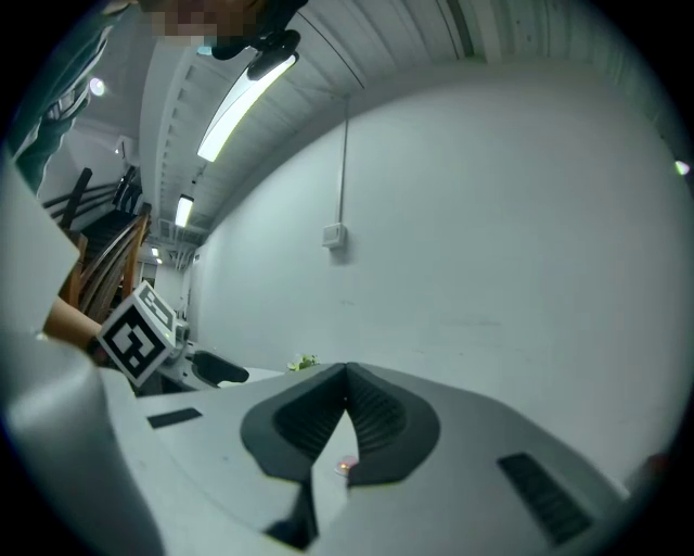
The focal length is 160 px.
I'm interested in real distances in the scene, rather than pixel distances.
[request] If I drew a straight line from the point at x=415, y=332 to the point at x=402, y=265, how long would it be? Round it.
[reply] 21 cm
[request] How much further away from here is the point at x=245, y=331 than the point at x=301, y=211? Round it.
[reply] 18 cm
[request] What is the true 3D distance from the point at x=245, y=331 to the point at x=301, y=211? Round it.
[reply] 91 cm
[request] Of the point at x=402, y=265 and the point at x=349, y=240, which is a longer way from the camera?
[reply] the point at x=349, y=240
